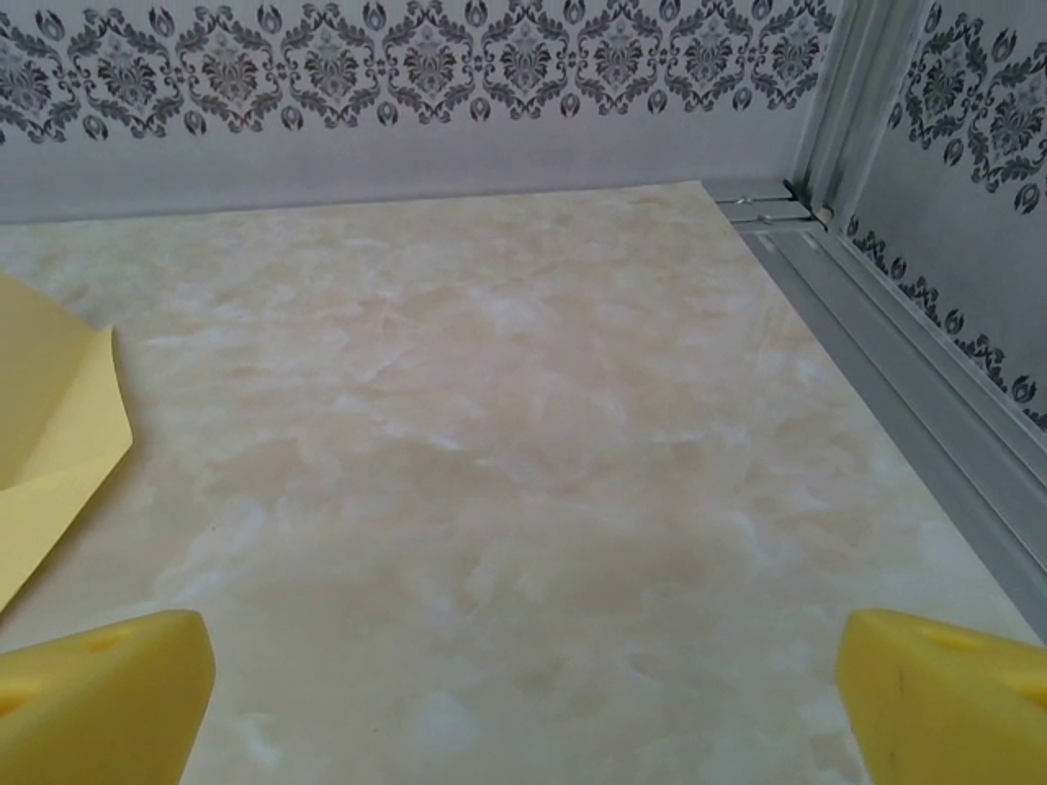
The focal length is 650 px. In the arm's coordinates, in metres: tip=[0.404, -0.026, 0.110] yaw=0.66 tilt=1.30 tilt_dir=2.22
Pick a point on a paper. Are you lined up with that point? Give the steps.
Paper: pixel (62, 417)
Going straight down, the gripper lands: below the image
Offset right in the image ≈ -0.184 m
Offset up in the image ≈ 0.145 m
Image right, in the arm's axes = (cos(yaw), sin(yaw)) = (cos(0.66), sin(0.66)) = (0.790, 0.613)
Image up, in the arm's axes = (-sin(yaw), cos(yaw)) = (-0.613, 0.790)
Move = offset right × image right + offset up × image up = -0.184 × (0.790, 0.613) + 0.145 × (-0.613, 0.790) = (-0.234, 0.002) m
Target = tip + move = (0.404, -0.026) + (-0.234, 0.002) = (0.170, -0.024) m
Length of the move = √((-0.234)² + 0.002²) = 0.234 m
Lined up (within 0.02 m)? 0.234 ≥ 0.02, so no
